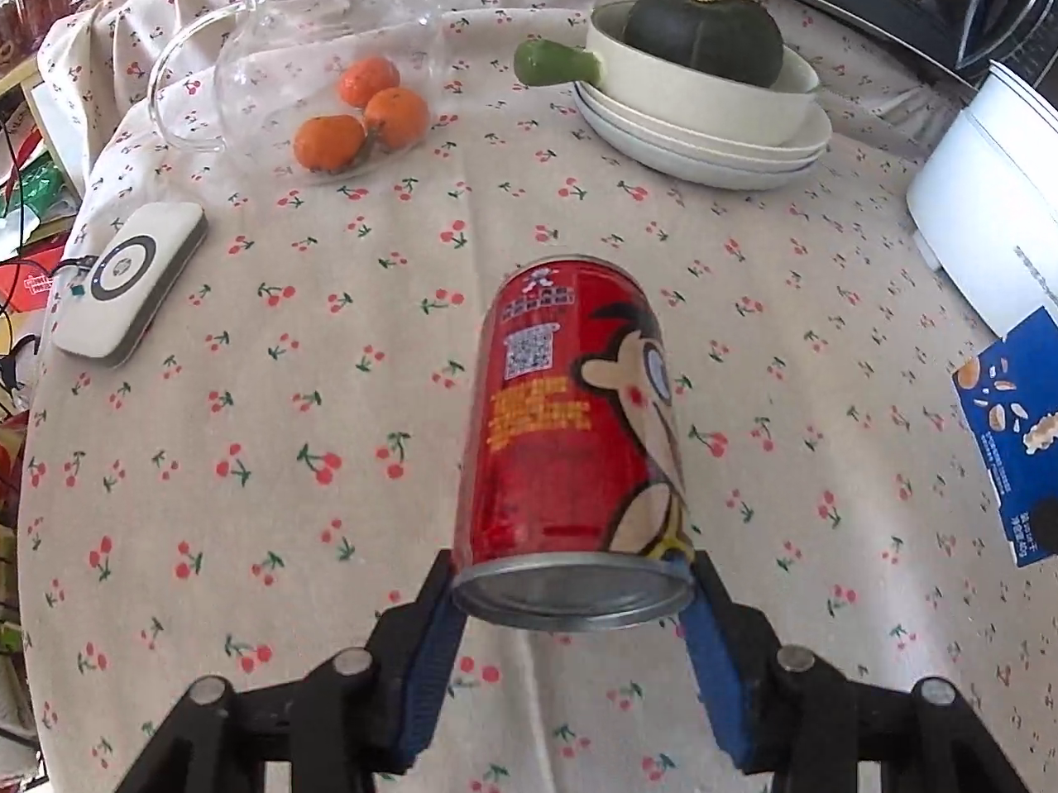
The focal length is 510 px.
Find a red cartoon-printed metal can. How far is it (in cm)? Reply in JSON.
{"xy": [572, 537], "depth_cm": 8.3}
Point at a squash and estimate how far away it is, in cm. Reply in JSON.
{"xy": [701, 26], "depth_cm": 20.9}
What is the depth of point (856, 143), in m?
0.354
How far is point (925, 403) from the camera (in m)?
0.237
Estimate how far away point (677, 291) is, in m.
0.235
